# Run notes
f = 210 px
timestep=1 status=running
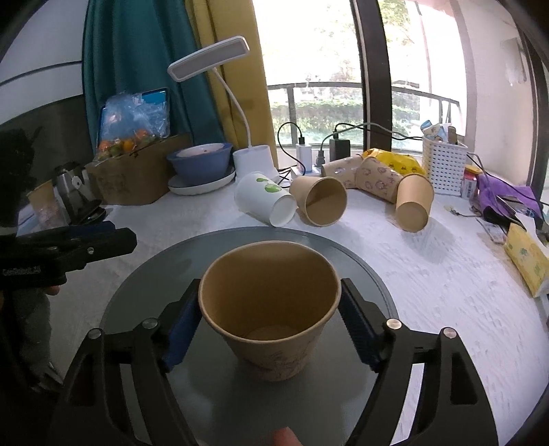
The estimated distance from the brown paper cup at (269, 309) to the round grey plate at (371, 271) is 5.1 inches.
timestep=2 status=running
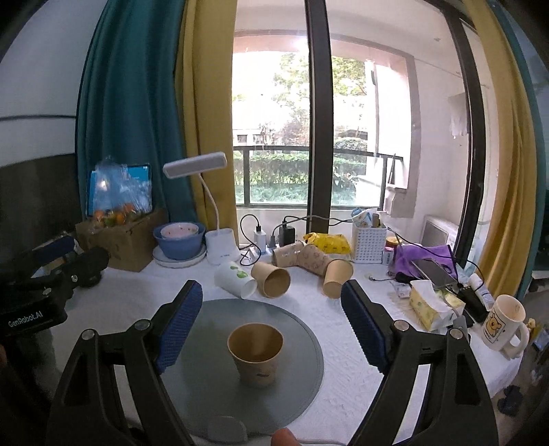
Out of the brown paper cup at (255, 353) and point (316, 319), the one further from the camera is point (316, 319).
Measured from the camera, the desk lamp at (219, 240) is 24.8 inches away.
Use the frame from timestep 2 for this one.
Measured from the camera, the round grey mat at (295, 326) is 14.6 inches away.
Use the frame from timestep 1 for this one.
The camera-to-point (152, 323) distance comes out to 2.7 inches.
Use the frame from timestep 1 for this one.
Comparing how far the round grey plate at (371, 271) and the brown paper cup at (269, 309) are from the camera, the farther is the round grey plate.
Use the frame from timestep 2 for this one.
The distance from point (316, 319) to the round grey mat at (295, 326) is 1.9 inches.
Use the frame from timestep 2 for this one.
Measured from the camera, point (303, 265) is 22.1 inches away.
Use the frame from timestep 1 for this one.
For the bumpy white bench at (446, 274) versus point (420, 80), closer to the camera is the bumpy white bench at (446, 274).
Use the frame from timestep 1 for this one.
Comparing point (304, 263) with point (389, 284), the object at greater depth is point (389, 284).
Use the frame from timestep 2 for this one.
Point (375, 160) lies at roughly 80.5 inches from the camera.
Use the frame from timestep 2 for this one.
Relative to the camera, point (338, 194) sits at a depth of 88.2 inches.
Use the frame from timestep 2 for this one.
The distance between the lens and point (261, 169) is 78.9 inches.
